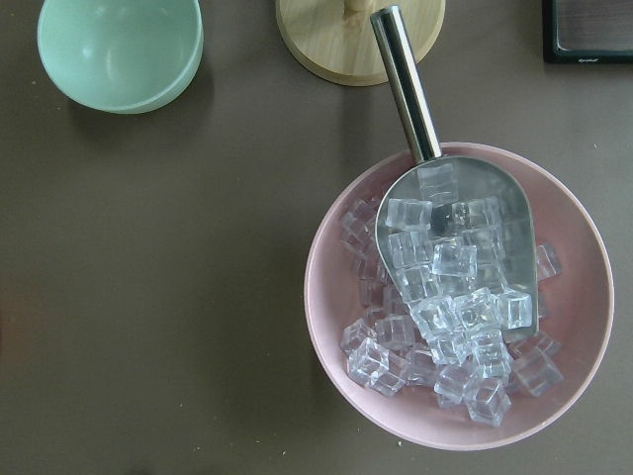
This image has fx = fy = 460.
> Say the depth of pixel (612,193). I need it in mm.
Close to 390 mm.
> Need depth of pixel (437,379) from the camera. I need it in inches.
12.5 in.
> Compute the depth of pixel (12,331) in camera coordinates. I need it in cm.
Pixel (12,331) sits about 40.8 cm away.
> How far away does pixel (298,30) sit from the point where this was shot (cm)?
I'd estimate 40.3 cm.
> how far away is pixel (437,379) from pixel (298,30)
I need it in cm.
That's roughly 31.1 cm.
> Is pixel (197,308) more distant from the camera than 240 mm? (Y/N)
Y
